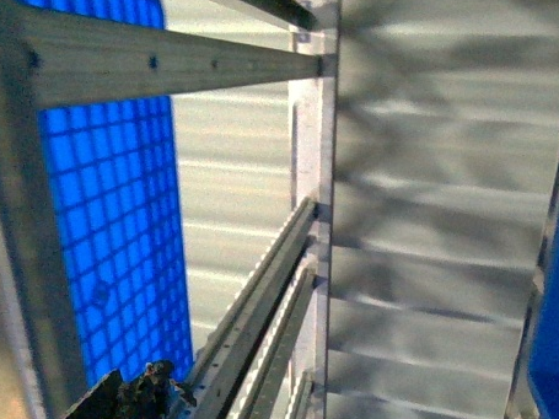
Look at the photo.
Operator: What vertical offset, in the gripper frame, lies between the steel bar at pixel (87, 60) and the gripper's approach axis?
Robot: Up by 4.7 centimeters.
Operator: In this picture, how far from the camera is the steel bar at pixel (87, 60)?
Robot: 21.4 centimeters.
Operator: For the steel bar at pixel (87, 60), what's the left/right correction for the gripper?
Robot: Left by 11.6 centimeters.
